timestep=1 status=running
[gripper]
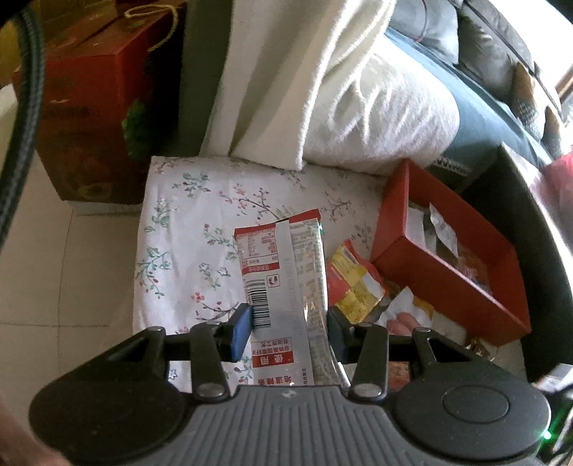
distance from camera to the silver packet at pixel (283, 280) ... 0.147 m
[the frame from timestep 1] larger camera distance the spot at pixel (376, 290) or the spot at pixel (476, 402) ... The spot at pixel (376, 290)
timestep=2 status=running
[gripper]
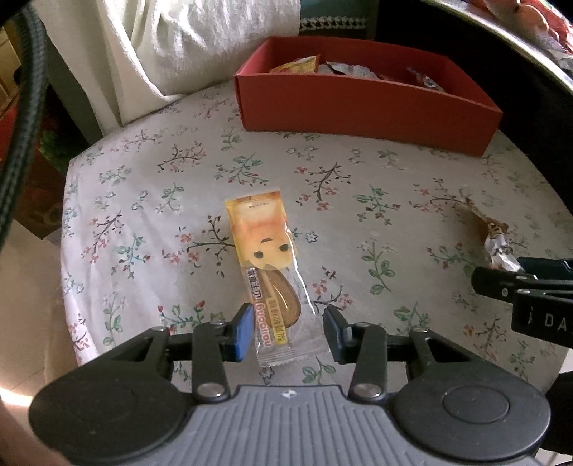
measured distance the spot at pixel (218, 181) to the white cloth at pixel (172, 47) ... 0.204 m
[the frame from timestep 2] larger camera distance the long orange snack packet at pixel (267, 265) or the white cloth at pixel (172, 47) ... The white cloth
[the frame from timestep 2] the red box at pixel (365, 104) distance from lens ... 0.219 m
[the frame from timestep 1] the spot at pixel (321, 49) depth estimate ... 0.177 m
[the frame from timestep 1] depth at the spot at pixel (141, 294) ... 0.201 m
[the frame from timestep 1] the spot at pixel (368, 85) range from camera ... 0.248 m
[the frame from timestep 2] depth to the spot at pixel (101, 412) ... 0.042 m
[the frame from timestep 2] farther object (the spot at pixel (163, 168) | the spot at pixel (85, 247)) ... The spot at pixel (163, 168)
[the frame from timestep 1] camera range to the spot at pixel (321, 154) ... 0.311 m
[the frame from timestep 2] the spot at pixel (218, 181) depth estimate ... 0.231 m
